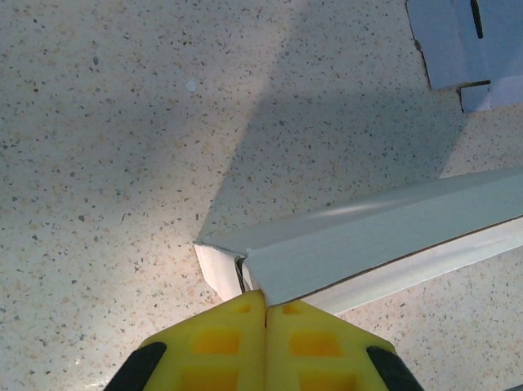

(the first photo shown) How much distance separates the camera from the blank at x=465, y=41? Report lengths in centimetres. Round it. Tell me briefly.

The depth is 29 cm.

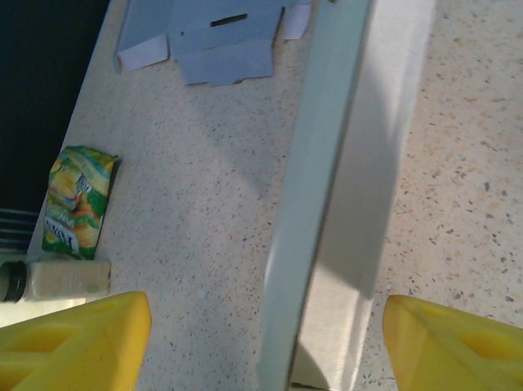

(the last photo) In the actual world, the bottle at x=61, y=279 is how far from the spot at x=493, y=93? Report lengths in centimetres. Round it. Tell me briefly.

roughly 43 cm

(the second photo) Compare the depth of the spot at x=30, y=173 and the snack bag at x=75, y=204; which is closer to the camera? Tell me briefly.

Should be the snack bag at x=75, y=204.

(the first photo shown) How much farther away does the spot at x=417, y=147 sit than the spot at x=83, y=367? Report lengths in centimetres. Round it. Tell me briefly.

It's 9 cm farther away.

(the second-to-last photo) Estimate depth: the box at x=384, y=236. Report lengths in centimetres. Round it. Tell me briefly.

I'd estimate 11 cm.

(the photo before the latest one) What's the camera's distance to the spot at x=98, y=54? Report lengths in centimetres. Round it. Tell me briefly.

The depth is 21 cm.

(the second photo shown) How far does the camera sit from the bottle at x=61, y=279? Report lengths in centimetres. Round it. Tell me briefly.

35 cm or so.

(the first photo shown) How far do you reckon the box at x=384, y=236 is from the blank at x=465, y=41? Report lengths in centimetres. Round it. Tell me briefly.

Somewhere around 28 cm.

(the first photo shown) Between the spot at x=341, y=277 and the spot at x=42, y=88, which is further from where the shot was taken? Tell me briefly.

It's the spot at x=42, y=88.

